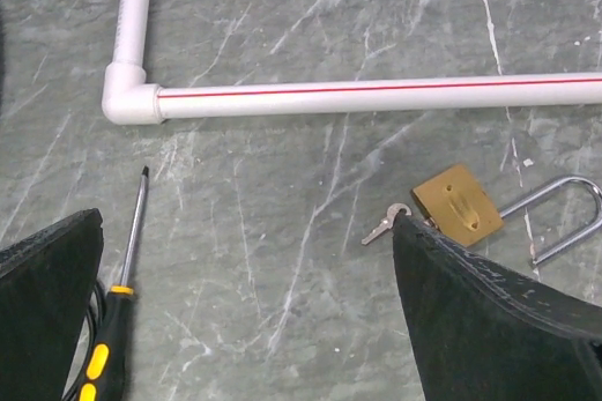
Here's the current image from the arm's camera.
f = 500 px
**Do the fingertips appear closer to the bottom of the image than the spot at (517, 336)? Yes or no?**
No

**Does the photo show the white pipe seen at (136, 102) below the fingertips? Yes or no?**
No

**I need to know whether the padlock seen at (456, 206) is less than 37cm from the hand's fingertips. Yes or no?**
Yes

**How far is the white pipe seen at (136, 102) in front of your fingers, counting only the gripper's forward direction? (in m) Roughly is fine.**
0.21m

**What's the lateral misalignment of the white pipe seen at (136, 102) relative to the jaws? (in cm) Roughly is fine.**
Left 10cm

